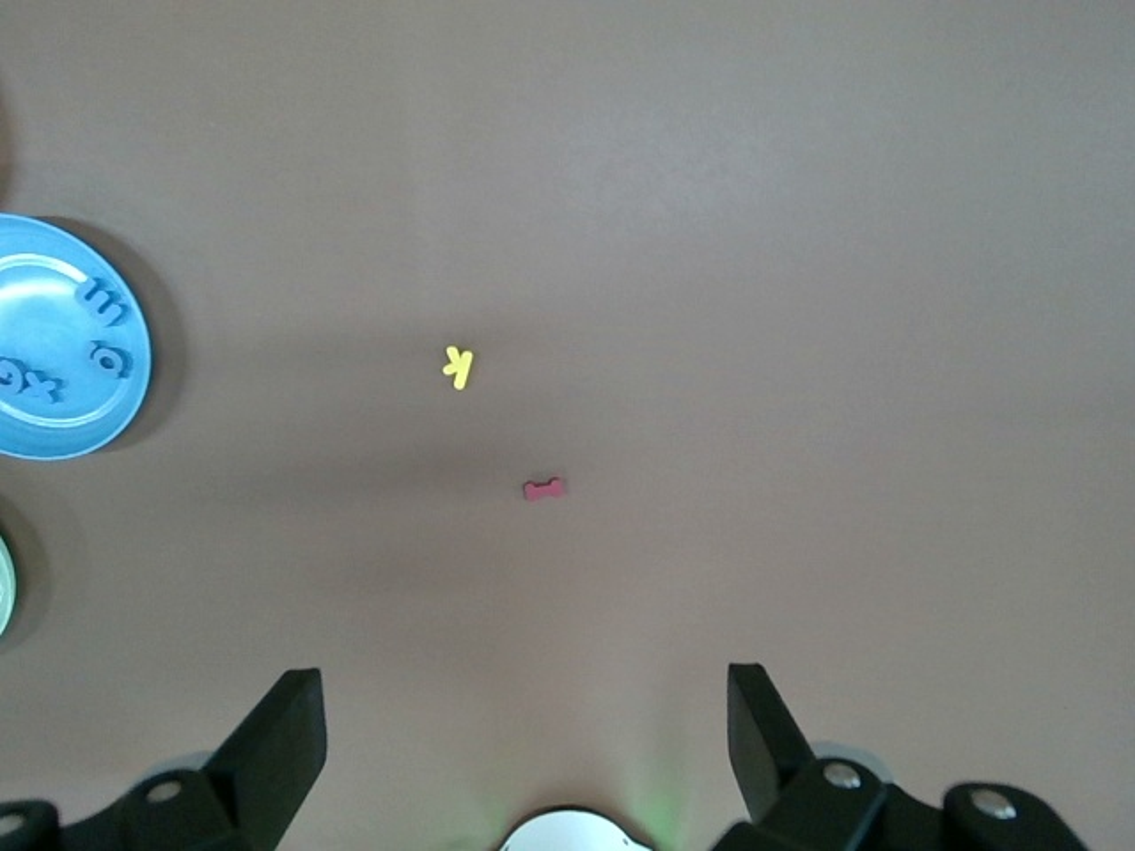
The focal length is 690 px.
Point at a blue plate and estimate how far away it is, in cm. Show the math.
Pixel: (77, 355)
Edge pixels: (76, 238), (76, 456)
Size in the image = 456 - 238 = 218 px
True size ≈ 17.9 cm
Depth = focal length * true size / size in the image = 690 * 17.9 / 218 = 56.7 cm
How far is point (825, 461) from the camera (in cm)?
62.0
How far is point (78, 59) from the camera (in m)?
0.52
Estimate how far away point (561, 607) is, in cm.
65.2
